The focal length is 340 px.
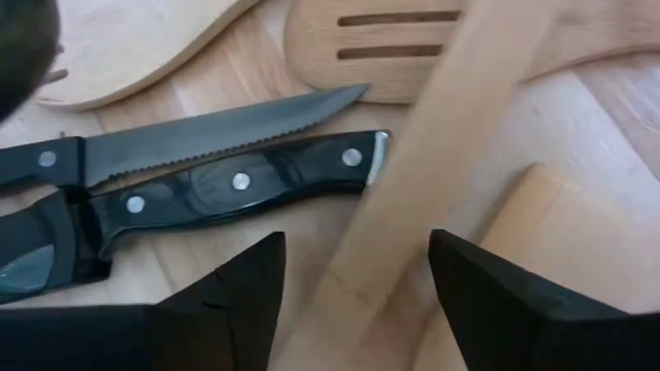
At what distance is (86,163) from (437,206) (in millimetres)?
125

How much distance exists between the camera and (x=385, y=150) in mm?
113

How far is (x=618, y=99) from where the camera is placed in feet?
0.386

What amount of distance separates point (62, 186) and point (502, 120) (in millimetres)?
158

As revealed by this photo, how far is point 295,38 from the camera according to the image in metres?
0.133

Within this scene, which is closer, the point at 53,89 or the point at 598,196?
the point at 598,196

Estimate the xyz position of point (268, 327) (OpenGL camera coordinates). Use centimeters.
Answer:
(-1.6, -3.5, -8.4)

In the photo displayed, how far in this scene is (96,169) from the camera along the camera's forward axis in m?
0.119

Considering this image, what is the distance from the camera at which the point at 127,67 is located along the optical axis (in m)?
0.134

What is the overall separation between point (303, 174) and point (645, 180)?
0.380 ft

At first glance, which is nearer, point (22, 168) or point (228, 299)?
point (228, 299)

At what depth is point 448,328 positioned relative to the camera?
11.1cm

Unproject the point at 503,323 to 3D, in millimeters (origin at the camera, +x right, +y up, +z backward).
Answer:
(36, -28, -70)

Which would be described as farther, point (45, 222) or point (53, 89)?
point (53, 89)

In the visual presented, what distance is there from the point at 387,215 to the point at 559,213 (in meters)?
0.060

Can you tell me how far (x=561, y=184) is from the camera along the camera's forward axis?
114 millimetres

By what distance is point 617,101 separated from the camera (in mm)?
118

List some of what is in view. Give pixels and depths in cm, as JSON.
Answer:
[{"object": "pale wooden handle", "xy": [392, 206], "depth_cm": 10.9}]
